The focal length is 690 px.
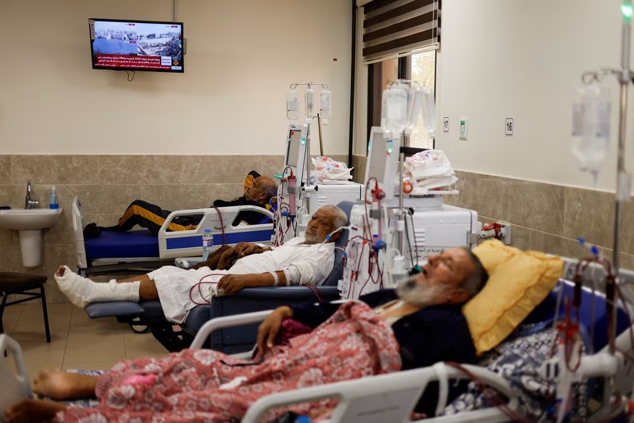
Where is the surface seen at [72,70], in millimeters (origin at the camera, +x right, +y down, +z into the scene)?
(-2058, -1186, 5844)

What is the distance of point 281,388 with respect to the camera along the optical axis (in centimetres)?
231

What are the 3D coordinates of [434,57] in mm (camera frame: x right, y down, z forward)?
(873, -1142, 5148)

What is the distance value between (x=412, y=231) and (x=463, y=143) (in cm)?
161

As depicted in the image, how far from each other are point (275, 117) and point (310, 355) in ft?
13.8

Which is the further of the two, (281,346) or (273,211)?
(273,211)

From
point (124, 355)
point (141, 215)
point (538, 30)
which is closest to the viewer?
point (538, 30)

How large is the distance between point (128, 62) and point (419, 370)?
177 inches

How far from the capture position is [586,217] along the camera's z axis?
3426 millimetres

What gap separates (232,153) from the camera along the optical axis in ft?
20.6

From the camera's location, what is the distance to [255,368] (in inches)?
96.7

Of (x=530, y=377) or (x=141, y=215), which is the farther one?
(x=141, y=215)

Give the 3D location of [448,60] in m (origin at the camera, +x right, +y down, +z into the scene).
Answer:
(0.90, -1.04, 4.77)

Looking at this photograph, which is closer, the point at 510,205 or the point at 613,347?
the point at 613,347

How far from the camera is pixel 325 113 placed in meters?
5.06

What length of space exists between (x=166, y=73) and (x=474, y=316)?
4.42m

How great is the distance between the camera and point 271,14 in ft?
20.6

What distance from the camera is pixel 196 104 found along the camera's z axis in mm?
6148

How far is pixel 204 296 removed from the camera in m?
3.84

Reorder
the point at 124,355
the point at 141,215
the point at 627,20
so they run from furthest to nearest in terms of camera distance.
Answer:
the point at 141,215 > the point at 124,355 > the point at 627,20

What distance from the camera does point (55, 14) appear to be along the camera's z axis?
5.78 metres

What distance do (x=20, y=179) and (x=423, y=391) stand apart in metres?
4.61

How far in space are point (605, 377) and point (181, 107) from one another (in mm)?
4691
